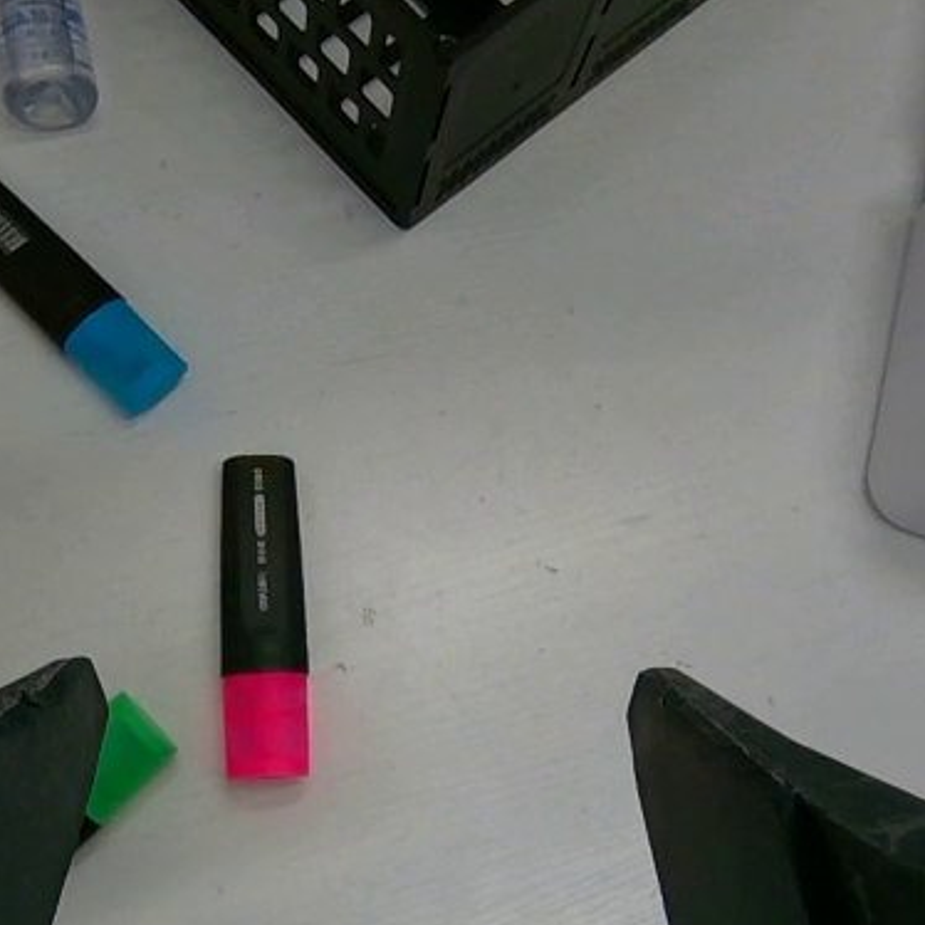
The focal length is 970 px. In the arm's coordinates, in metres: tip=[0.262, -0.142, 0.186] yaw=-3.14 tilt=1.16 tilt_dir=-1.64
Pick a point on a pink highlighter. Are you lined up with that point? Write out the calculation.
Pink highlighter: at (263, 604)
Spot straight below the gripper: (300, 765)
Error right in the image ≈ -0.014 m
Error up in the image ≈ 0.049 m
Image right, in the arm's axes = (cos(yaw), sin(yaw)) = (cos(-3.14), sin(-3.14)) = (-1.000, -0.002)
Image up, in the arm's axes = (-sin(yaw), cos(yaw)) = (0.002, -1.000)
Move = error right × image right + error up × image up = -0.014 × (-1.000, -0.002) + 0.049 × (0.002, -1.000) = (0.014, -0.049) m
New position = tip + move = (0.262, -0.142) + (0.014, -0.049) = (0.276, -0.191) m
Distance to move = √(0.014² + (-0.049)²) = 0.051 m
Lined up (within 0.02 m)? 0.051 ≥ 0.02, so no
